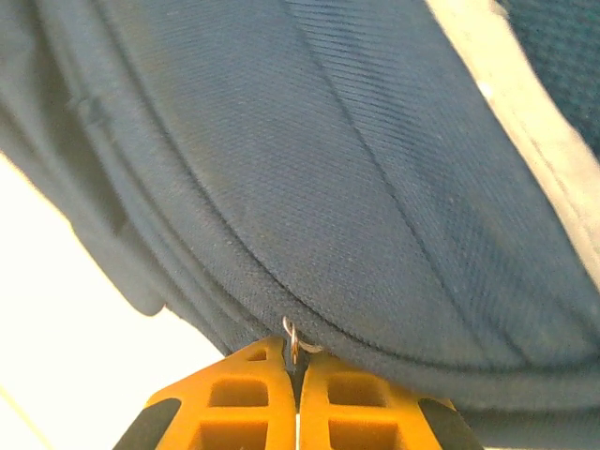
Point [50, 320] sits 20.0 cm from the camera.
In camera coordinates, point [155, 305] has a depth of 17.7 cm.
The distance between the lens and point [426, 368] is 6.4 cm.
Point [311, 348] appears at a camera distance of 7.6 cm.
